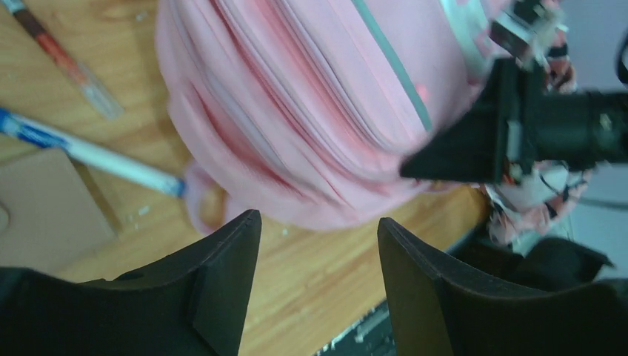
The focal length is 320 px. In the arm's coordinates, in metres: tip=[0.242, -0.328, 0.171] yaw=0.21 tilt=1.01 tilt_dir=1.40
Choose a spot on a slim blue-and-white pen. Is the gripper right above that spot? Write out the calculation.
Slim blue-and-white pen: pixel (89, 151)
Where the gripper would land: (229, 205)
Error right in the image ≈ -0.104 m
Error up in the image ≈ 0.039 m
Image right, in the arm's axes = (cos(yaw), sin(yaw)) = (cos(0.21), sin(0.21)) = (0.978, 0.208)
Image up, in the arm's axes = (-sin(yaw), cos(yaw)) = (-0.208, 0.978)
Move = error right × image right + error up × image up = -0.104 × (0.978, 0.208) + 0.039 × (-0.208, 0.978) = (-0.110, 0.017) m
Target = tip + move = (0.242, -0.328) + (-0.110, 0.017) = (0.132, -0.311) m
Length of the move = √((-0.110)² + 0.017²) = 0.111 m
Lined up (within 0.02 m)? 0.111 ≥ 0.02, so no
